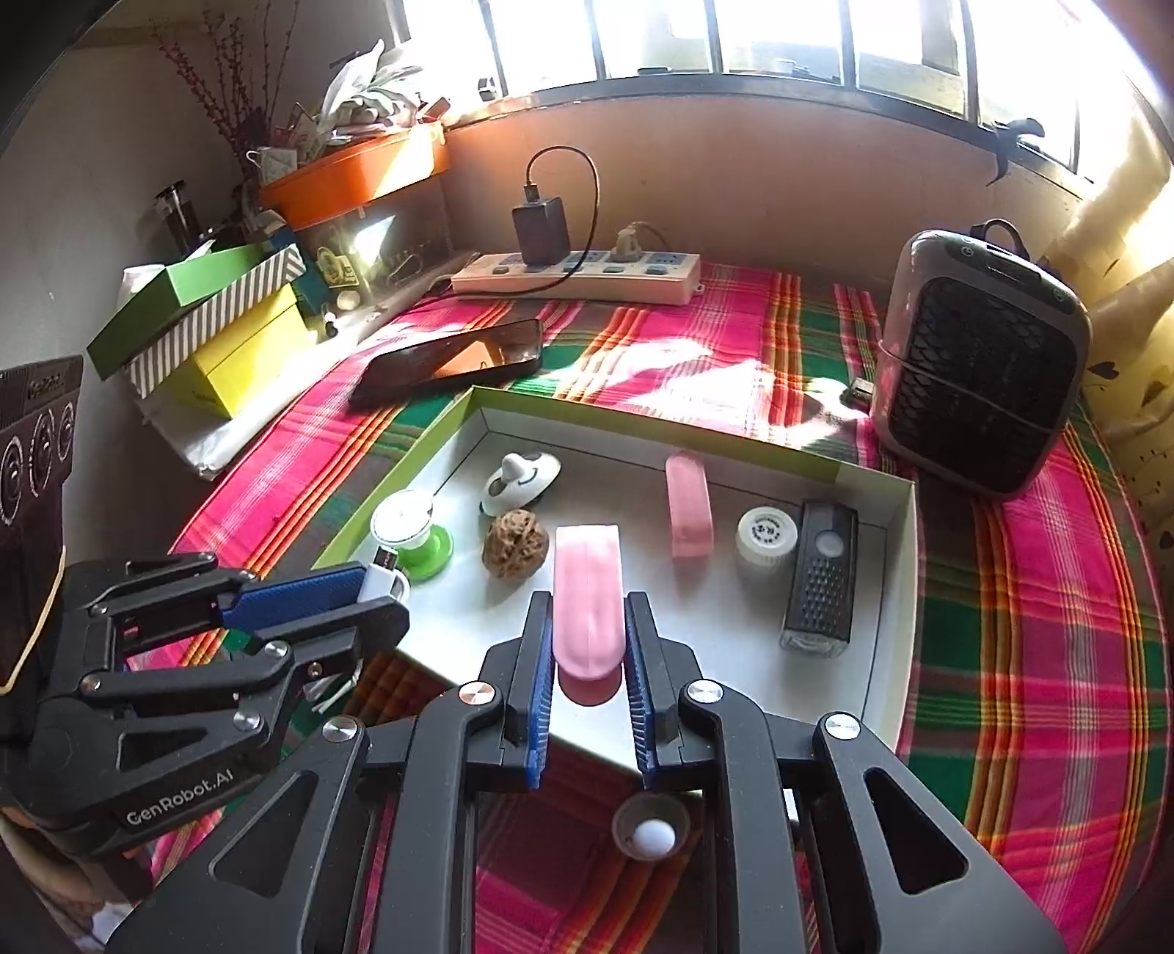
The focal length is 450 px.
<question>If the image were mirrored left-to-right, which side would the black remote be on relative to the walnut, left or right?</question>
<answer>left</answer>
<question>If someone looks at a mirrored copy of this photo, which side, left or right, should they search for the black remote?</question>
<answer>left</answer>
